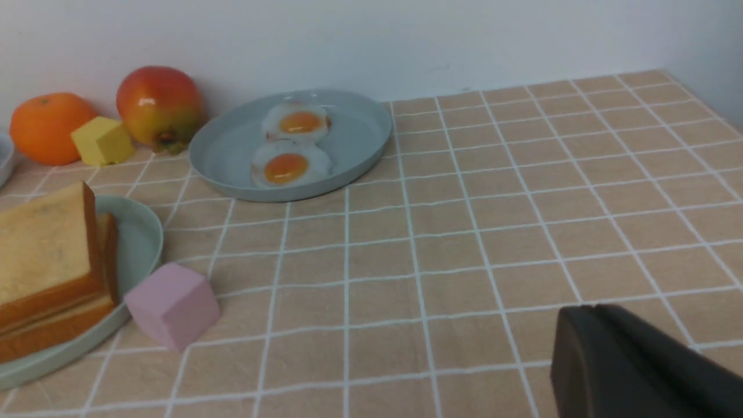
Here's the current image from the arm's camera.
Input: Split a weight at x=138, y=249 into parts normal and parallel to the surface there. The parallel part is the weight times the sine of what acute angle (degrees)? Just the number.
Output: 13
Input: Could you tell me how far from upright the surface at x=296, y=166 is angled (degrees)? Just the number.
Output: 81
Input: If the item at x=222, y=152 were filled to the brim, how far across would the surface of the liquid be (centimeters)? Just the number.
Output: 17
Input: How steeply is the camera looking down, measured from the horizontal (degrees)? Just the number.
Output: 37
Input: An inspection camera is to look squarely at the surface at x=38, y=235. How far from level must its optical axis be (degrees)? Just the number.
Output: 85
